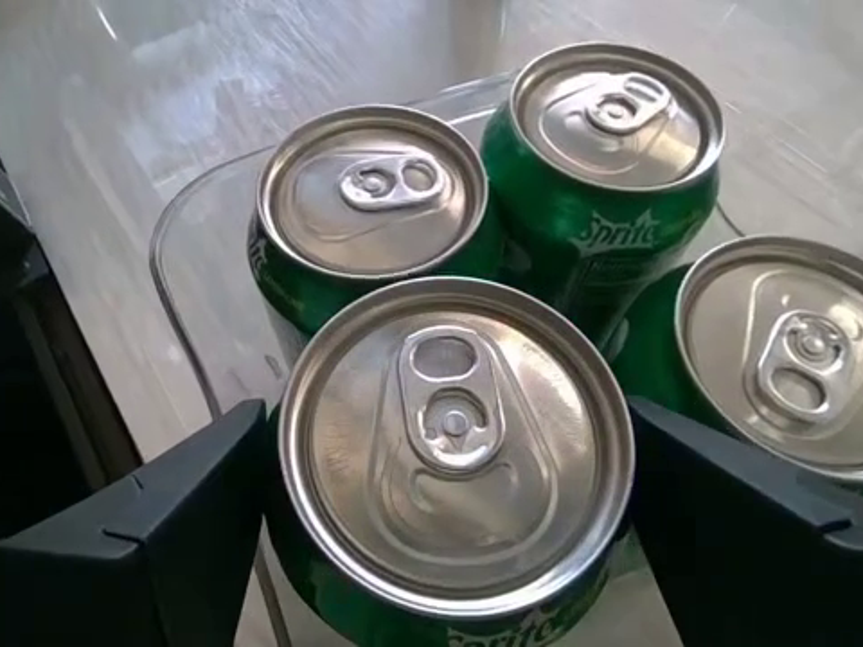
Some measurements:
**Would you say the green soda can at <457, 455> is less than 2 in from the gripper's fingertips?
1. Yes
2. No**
1

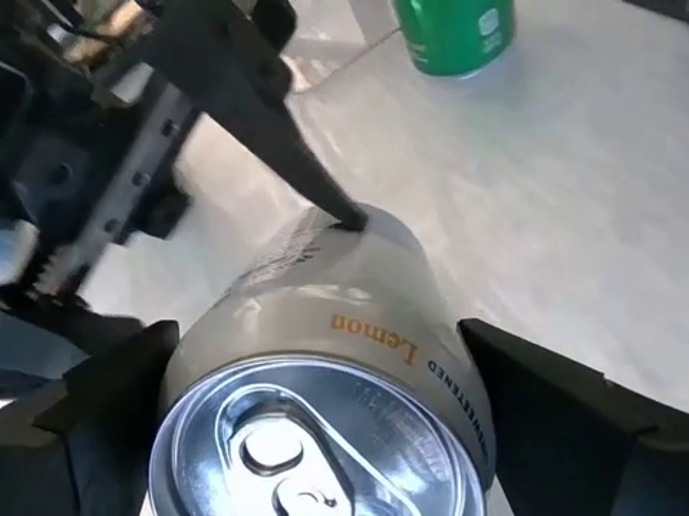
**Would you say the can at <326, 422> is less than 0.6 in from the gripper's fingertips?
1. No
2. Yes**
1

